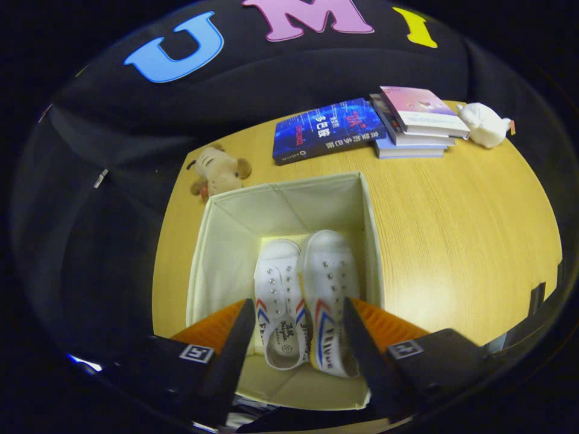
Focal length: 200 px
How far away from the viewer does the spot at <306, 208> sit?
(A) 25.7 cm (B) 41.9 cm

(A) 25.7 cm

Camera-to-blue book at pixel <328, 130> range?
(A) 39.3 cm (B) 21.3 cm

(A) 39.3 cm

Can you tell how far the open storage box at pixel <222, 241> is from the camera?
(A) 14.8 cm (B) 25.5 cm

(B) 25.5 cm

Report the depth value at the brown plush toy at pixel <219, 172>.
(A) 46.3 cm (B) 11.5 cm (C) 23.1 cm

(A) 46.3 cm

What distance separates the spot at <233, 322> from the camera?
(A) 1.8 cm (B) 10.3 cm (C) 5.8 cm (D) 3.3 cm

(B) 10.3 cm

Camera distance of the spot at <368, 113>?
(A) 117.9 cm (B) 20.6 cm (C) 36.8 cm (D) 65.9 cm

(C) 36.8 cm

